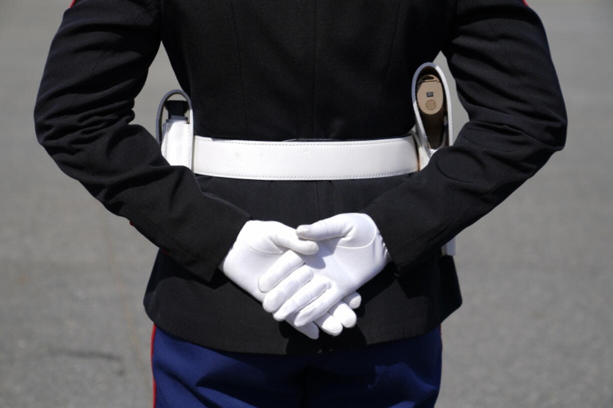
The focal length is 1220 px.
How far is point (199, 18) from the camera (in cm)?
156.1
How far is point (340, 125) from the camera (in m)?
1.624
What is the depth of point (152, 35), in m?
1.593
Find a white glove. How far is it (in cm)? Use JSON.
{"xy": [282, 257], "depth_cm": 154.3}
